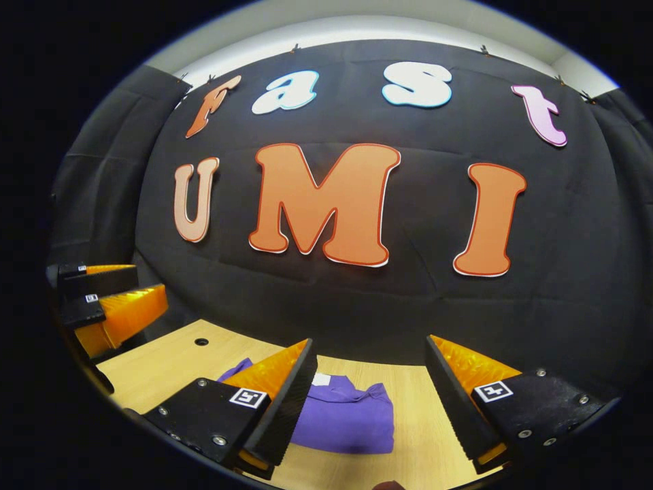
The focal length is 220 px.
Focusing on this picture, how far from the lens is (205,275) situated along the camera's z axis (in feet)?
2.13

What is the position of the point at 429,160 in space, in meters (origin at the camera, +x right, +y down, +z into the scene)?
(0.206, -0.204, 0.387)

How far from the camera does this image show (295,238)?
50.1 centimetres

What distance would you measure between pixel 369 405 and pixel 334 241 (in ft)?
1.45

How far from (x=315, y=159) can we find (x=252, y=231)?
0.826 ft

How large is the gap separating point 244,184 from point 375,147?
33.4 centimetres

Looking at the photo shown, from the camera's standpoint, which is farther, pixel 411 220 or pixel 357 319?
pixel 357 319

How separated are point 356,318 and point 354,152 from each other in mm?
444

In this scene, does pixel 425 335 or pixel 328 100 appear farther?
pixel 425 335

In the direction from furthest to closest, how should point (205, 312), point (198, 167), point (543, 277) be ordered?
1. point (205, 312)
2. point (198, 167)
3. point (543, 277)

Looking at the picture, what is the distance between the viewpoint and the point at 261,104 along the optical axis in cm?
49.0

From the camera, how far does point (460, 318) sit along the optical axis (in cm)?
44.4

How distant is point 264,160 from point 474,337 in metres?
0.76

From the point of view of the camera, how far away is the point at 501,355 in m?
0.42

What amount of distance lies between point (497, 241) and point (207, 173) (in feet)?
2.61

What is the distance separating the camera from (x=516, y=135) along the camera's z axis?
0.993ft

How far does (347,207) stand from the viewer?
1.482 ft

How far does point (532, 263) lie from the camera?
35.6cm

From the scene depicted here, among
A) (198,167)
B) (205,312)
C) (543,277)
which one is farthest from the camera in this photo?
(205,312)

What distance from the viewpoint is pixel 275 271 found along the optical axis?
0.55 meters

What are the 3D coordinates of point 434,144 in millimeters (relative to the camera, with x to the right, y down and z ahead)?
(219, -247, 376)

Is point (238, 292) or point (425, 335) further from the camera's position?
point (238, 292)

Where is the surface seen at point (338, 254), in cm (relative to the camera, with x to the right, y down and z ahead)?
(2.6, 2.3, 48.2)
